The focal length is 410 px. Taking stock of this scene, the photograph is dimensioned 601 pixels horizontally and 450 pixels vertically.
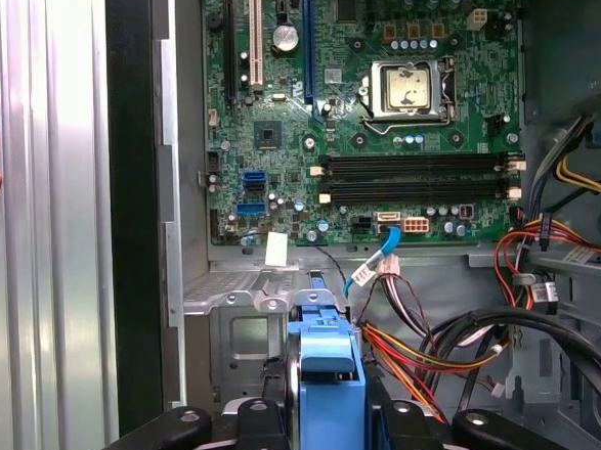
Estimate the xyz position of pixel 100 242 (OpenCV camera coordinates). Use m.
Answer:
(-0.170, 0.015, 0.339)

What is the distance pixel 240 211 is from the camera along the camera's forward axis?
1.042ft

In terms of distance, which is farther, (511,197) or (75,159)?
(75,159)

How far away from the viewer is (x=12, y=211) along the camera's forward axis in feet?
1.108

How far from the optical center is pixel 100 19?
33.4 cm

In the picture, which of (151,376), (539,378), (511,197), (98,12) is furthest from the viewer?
(98,12)

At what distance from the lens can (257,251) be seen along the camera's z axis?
1.075 ft

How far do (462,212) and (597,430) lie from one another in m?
0.196

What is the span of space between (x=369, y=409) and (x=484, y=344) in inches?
9.74

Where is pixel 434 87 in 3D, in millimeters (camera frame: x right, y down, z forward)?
(104, -107, 314)

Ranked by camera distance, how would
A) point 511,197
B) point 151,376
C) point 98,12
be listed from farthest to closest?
point 98,12 → point 511,197 → point 151,376

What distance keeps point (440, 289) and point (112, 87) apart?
0.279m

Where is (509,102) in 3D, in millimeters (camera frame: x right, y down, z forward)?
(164, -96, 320)

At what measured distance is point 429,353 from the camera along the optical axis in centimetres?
28.1

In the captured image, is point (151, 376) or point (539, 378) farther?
point (539, 378)

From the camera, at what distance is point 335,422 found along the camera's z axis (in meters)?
0.124

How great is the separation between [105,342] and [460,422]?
0.317 m

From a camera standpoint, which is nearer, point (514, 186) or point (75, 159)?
point (514, 186)

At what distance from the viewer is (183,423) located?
0.326 feet

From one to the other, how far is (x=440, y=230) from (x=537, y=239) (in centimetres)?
6.7

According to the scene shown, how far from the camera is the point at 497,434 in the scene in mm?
99

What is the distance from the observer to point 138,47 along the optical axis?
0.162m

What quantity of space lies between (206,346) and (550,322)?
24.0 centimetres
